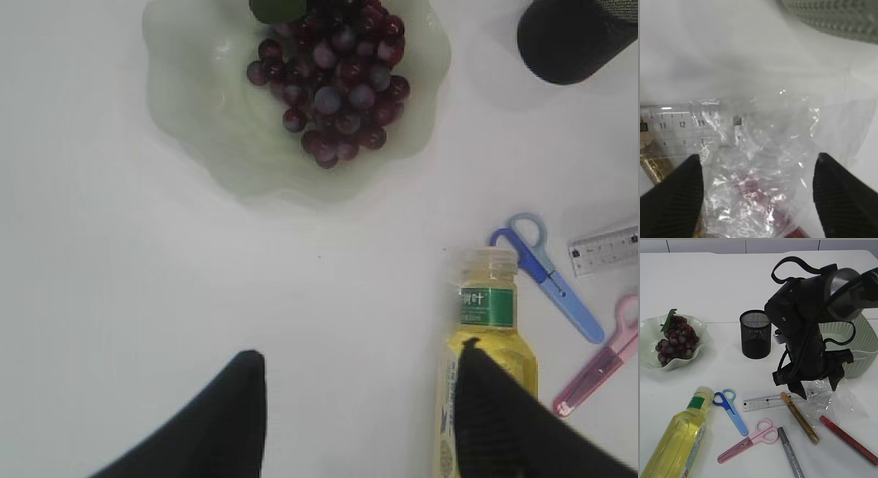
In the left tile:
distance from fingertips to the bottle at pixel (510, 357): 28.5 centimetres
